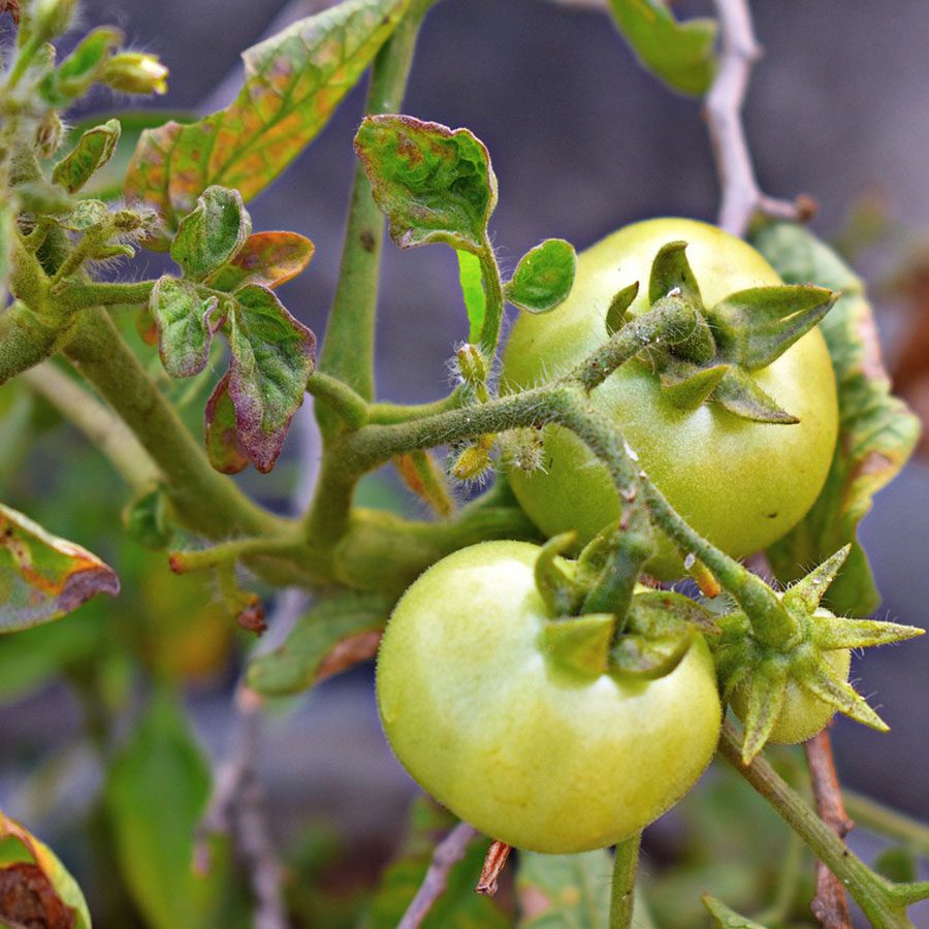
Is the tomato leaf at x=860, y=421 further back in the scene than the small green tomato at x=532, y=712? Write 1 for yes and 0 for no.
1
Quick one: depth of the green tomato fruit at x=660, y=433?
Depth: 238 millimeters.
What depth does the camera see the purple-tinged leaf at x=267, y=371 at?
229 millimeters, roughly.
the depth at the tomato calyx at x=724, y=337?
That's 243 millimeters.
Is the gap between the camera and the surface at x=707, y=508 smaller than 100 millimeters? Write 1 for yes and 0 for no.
0
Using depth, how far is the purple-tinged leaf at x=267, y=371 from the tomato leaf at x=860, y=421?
The distance is about 117 millimeters.
